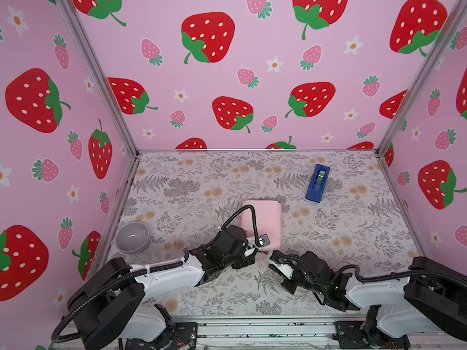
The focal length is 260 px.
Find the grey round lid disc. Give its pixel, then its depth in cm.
(130, 237), 93.4 cm
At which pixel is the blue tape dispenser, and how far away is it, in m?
(317, 184), 1.048 m
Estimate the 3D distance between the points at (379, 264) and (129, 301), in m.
0.814
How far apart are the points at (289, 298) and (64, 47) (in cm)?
105.7
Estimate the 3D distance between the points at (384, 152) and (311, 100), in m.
0.487
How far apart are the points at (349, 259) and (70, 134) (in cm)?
101.6
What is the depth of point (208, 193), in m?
1.090
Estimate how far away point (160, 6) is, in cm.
81.6
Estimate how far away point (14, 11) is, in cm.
62.7
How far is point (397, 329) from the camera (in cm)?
59.9
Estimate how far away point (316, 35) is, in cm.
87.4
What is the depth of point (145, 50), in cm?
91.3
